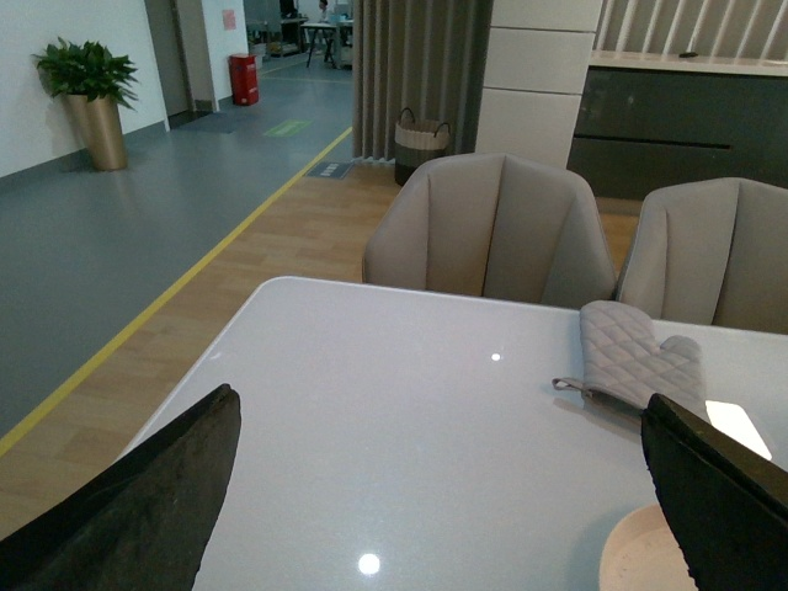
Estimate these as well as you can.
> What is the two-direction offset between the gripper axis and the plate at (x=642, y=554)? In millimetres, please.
The gripper should go 210 mm to the right and 336 mm down.
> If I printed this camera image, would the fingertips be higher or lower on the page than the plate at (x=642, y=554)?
The fingertips are higher in the camera image.
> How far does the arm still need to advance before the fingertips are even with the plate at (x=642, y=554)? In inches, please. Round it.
Something like 7 in.
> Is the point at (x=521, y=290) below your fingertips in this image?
No.
